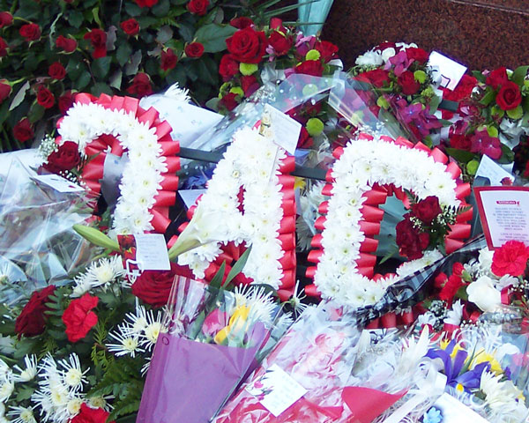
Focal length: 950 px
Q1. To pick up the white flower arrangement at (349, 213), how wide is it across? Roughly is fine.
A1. roughly 0.3 m

